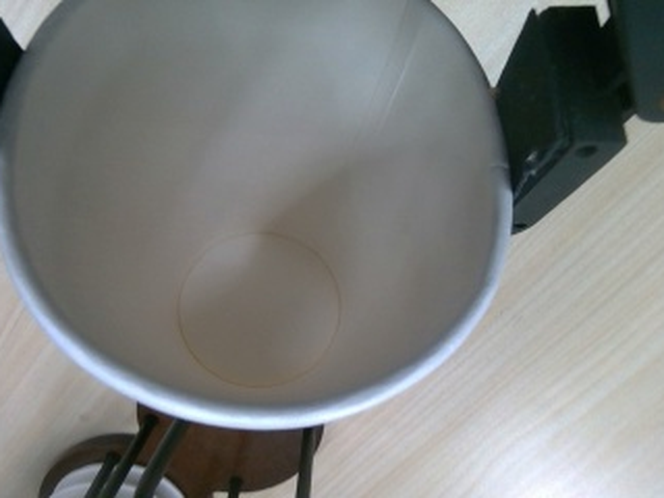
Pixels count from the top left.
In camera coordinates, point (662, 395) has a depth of 26 cm.
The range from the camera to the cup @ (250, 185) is 13 cm.
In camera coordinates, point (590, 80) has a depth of 6 cm.
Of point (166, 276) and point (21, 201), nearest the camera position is point (21, 201).
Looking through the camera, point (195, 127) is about 10 cm away.
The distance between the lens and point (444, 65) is 8 cm.
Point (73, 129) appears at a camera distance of 8 cm.
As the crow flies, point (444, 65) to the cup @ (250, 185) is 6 cm.
